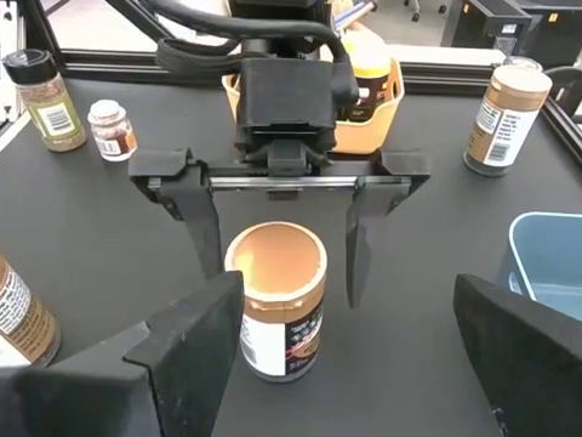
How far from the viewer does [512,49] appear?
1951 mm

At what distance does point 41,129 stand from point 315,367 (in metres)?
0.40

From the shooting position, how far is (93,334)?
0.31 meters

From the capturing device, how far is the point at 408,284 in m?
0.34

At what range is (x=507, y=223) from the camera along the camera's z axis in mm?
397

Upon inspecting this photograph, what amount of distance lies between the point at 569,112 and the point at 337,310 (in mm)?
556

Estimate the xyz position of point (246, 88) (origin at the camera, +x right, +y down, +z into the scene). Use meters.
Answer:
(-0.021, -0.063, 0.191)

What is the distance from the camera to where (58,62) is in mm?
582

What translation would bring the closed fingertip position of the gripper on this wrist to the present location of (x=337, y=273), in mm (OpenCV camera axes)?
(25, 31, 246)

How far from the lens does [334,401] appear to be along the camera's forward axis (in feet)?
0.90

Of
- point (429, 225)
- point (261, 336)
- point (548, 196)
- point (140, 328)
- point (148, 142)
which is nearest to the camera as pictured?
point (140, 328)

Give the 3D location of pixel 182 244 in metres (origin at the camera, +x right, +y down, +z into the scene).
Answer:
(-0.102, 0.025, 0.378)

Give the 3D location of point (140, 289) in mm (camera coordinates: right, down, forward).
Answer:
(-128, 61, 342)

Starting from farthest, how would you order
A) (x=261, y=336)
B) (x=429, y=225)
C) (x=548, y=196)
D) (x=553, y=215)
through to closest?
1. (x=548, y=196)
2. (x=429, y=225)
3. (x=553, y=215)
4. (x=261, y=336)

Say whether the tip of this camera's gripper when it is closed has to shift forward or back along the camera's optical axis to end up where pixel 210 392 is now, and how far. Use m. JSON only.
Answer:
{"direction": "back", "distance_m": 0.027}

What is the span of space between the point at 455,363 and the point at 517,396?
243 mm

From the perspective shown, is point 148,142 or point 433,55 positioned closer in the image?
point 148,142

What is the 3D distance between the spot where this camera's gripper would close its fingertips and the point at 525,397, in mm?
48

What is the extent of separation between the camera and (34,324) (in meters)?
0.27

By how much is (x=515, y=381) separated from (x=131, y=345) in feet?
0.24

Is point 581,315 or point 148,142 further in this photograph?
point 148,142

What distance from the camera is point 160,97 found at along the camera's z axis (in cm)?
56.2

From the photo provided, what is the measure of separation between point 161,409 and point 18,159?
1.663ft

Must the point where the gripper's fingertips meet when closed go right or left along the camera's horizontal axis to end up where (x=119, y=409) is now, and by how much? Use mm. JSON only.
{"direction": "left", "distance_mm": 39}

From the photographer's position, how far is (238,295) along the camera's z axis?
98 millimetres

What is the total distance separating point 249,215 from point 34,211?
0.21 metres

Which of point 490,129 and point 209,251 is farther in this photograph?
point 490,129
